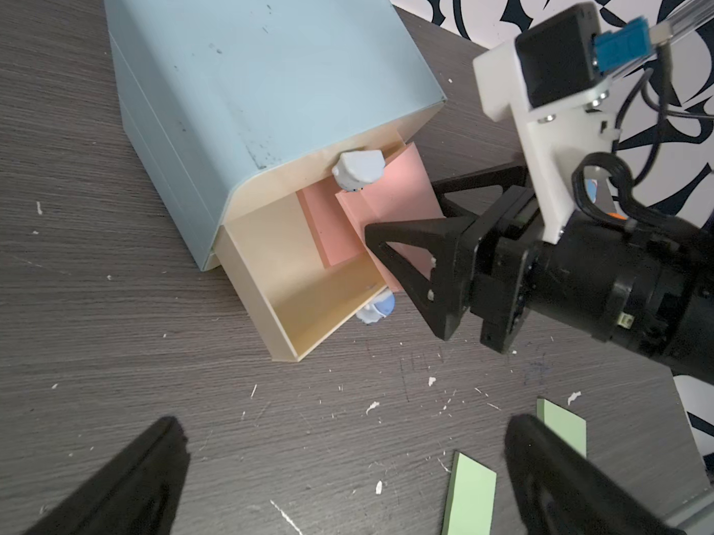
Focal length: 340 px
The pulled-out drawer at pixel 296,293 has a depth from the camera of 0.257 m.
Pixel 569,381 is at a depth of 0.485 m.
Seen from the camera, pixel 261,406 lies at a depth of 0.283 m.
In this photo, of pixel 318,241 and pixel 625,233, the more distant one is pixel 318,241.
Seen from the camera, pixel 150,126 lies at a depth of 0.202 m.
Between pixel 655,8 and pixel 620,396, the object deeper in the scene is pixel 655,8.
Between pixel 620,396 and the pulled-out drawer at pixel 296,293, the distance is 0.528 m.
